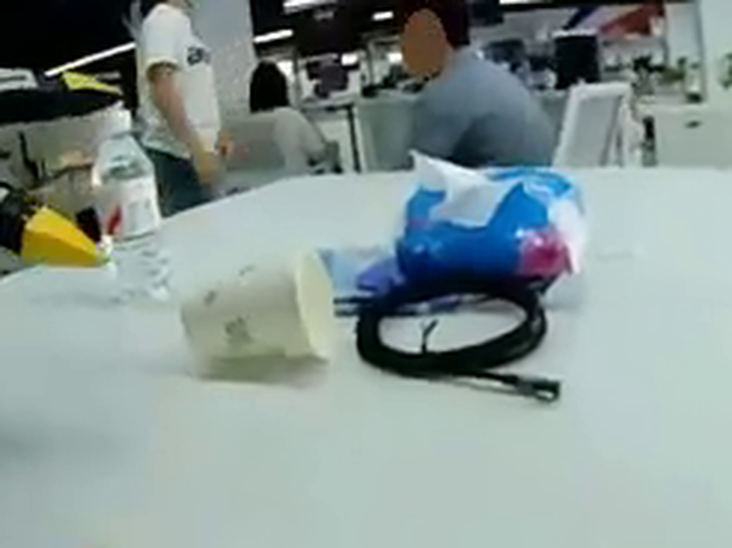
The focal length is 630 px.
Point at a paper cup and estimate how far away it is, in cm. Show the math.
Location: (263, 317)
Edge pixels: (251, 265), (265, 362)
Size in the image = sqrt((265 - 251)**2 + (362 - 265)**2) = 98 px
Real size ~ 6.0 cm
Depth = focal length * real size / size in the image = 630 * 6.0 / 98 = 38.6 cm
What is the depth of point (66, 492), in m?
0.276
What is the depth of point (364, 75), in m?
3.841
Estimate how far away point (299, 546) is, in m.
0.230
